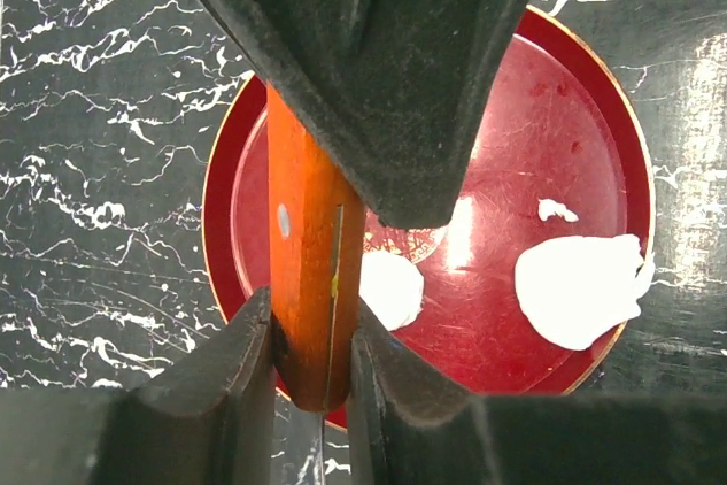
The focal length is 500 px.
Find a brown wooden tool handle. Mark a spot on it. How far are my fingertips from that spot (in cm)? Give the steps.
Where the fingertips would meet: at (310, 300), depth ≈ 14.9 cm
Brown wooden tool handle: at (315, 202), depth ≈ 9.0 cm
Forward = object depth - fingertip depth = 9.0 - 14.9 = -5.9 cm
Right of the fingertips ≈ 0.2 cm
Down from the fingertips ≈ -2.5 cm
Total distance = sqrt(forward^2 + right^2 + down^2) = sqrt((-5.9)^2 + 0.2^2 + (-2.5)^2) = 6.4 cm
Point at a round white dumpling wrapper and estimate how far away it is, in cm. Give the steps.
Location: (582, 287)
Edges: (583, 237), (586, 348)
Apparent size = sqrt((586 - 583)^2 + (348 - 237)^2) = 111 px
Physical size ≈ 6.4 cm
Depth = focal length * physical size / apparent size = 500 * 6.4 / 111 = 28.8 cm
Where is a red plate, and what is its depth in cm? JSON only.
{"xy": [558, 149], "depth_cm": 30.4}
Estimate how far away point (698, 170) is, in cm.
27.7
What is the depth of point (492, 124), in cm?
32.0
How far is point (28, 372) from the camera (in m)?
0.523
